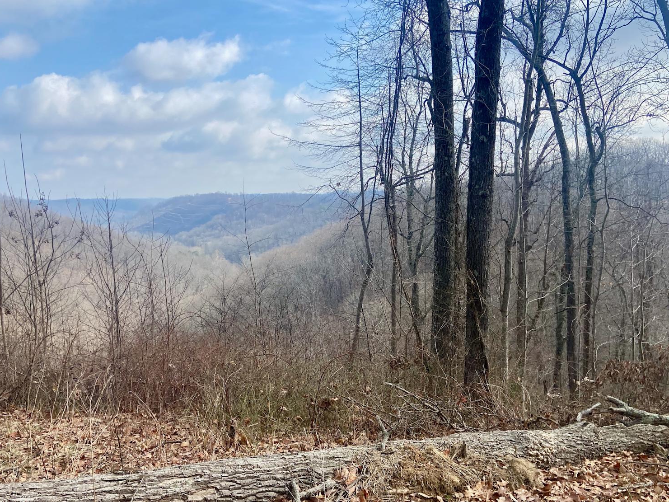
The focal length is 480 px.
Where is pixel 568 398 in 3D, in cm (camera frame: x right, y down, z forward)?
(338, 214, 727)

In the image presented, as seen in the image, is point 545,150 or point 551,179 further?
point 551,179

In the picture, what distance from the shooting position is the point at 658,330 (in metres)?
17.1

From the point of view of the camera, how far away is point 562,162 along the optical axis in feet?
45.1

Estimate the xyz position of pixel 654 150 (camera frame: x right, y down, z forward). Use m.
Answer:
(15.87, -4.99, 25.21)

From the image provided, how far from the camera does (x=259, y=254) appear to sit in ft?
194

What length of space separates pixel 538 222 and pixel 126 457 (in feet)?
49.5

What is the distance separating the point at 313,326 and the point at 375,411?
4.49 m

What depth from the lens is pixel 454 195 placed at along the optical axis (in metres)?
7.23

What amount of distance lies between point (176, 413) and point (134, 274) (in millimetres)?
2225

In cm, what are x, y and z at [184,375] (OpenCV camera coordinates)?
(-210, 174, 658)

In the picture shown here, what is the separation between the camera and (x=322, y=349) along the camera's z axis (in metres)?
8.11

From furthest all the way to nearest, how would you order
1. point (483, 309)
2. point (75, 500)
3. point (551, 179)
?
point (551, 179), point (483, 309), point (75, 500)

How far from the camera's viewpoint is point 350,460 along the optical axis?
3.72 m

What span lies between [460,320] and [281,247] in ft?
192

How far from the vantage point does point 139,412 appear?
6.23 metres

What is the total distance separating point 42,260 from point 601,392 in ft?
28.4

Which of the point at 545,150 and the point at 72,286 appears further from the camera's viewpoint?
the point at 545,150

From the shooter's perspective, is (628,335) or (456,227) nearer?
(456,227)

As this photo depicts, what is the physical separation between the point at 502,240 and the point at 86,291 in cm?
771

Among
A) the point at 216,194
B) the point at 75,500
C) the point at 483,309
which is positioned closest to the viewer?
the point at 75,500

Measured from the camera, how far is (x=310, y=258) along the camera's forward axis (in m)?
45.2

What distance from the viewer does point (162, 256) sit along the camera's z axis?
281 inches
